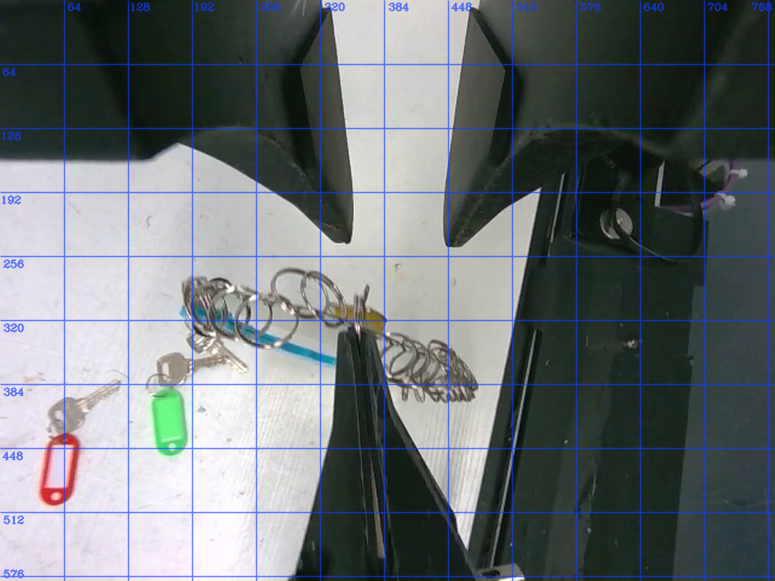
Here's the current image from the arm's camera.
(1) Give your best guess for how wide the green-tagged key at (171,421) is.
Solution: Around 2.5 cm across.
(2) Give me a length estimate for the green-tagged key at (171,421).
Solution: Probably 5.1 cm.
